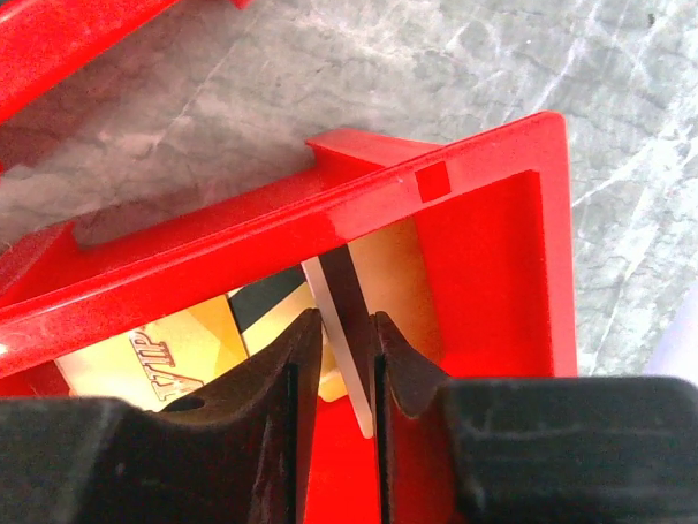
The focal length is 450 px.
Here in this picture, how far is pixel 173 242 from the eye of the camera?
0.13m

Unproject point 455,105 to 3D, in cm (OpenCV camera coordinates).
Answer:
(4.1, -6.0, 17.3)

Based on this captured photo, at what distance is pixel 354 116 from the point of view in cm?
16.1

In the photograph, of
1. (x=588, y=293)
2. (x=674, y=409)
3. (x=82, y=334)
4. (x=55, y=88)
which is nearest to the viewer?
(x=674, y=409)

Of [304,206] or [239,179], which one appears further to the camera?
[239,179]

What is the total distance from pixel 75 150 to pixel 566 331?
15.5 centimetres

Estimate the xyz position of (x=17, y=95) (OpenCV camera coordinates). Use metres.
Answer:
(-0.047, -0.024, 0.065)

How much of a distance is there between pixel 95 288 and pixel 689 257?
29.8cm

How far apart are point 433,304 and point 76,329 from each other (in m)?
0.13

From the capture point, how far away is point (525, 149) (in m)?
0.10

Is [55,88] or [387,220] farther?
[55,88]

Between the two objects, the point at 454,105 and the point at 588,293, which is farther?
the point at 588,293

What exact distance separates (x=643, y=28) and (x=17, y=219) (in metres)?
0.25

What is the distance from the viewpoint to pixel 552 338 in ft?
0.43

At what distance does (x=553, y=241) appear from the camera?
114 mm

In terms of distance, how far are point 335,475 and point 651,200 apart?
0.672ft

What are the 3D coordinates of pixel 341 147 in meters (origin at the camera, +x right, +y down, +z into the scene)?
(-0.002, -0.033, 0.133)

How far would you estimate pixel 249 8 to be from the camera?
13.9 centimetres

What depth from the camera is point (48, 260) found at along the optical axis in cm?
11.7

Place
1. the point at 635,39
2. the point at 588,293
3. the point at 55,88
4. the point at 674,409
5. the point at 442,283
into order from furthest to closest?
the point at 588,293 > the point at 635,39 > the point at 442,283 > the point at 55,88 > the point at 674,409

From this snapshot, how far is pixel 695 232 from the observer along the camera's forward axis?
248mm

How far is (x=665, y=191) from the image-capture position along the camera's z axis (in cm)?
22.9

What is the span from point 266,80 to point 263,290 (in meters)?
0.07
